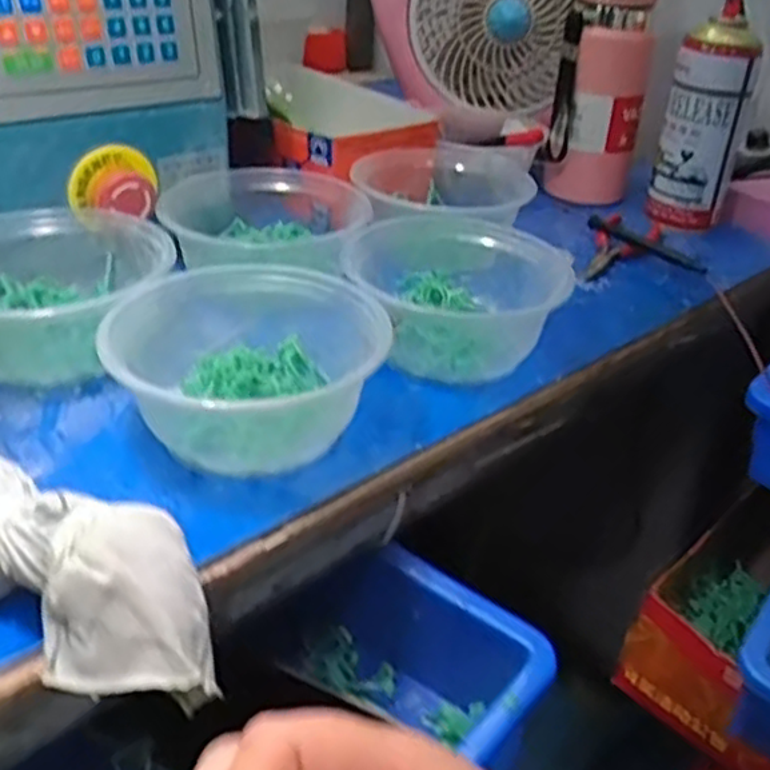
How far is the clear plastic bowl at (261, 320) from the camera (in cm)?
42.3
